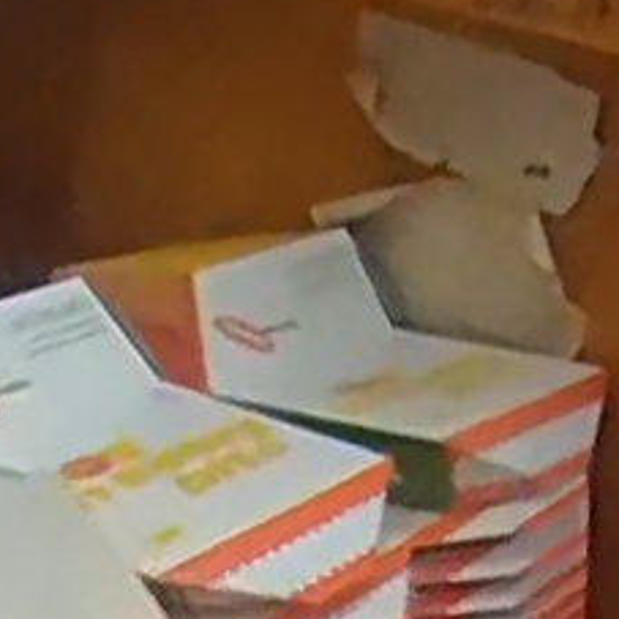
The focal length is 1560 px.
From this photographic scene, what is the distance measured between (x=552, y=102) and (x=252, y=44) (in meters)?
0.153

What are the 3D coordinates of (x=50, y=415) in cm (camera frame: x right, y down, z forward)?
(-9.1, 3.7, 54.8)

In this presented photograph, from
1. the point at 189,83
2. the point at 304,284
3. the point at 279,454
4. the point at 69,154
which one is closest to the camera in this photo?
the point at 279,454

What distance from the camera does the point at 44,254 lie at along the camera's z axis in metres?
0.858

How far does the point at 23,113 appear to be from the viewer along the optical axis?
0.807 meters

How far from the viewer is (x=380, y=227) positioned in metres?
0.674

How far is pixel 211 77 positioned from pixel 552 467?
10.06 inches

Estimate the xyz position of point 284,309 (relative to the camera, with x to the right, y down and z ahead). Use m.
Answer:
(-0.010, 0.000, 0.649)

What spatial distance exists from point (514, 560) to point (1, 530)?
8.10 inches

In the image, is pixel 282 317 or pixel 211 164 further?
pixel 211 164

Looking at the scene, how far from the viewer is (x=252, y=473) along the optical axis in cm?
50.3

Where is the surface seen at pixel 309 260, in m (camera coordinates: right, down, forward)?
(0.000, -0.020, 0.652)

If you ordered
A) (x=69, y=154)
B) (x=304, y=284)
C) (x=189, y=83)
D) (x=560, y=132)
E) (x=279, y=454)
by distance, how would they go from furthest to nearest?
(x=69, y=154), (x=189, y=83), (x=304, y=284), (x=560, y=132), (x=279, y=454)

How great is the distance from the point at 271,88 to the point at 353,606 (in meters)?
0.294

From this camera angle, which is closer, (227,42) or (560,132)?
(560,132)

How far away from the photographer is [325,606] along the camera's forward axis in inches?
18.12

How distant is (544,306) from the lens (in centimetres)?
62.1

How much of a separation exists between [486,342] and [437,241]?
4.7 cm

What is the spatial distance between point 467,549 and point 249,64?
25.7 centimetres

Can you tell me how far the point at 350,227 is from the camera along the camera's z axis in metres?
0.685

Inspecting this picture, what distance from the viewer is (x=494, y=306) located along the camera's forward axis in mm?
641

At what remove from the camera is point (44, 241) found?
0.851 metres
